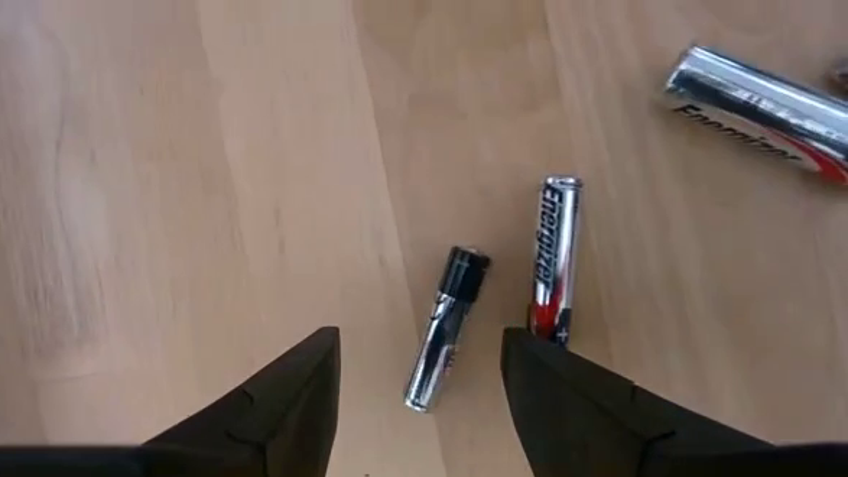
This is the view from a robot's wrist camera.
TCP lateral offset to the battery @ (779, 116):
right: 69 millimeters
